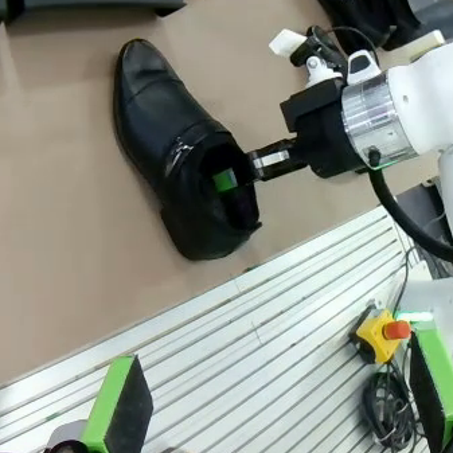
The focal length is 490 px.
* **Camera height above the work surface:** 47.7 cm
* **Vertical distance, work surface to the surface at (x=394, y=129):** 26.9 cm
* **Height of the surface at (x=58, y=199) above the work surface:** 0.0 cm
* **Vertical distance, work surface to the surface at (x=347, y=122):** 23.3 cm
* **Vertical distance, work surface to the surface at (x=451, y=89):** 33.0 cm
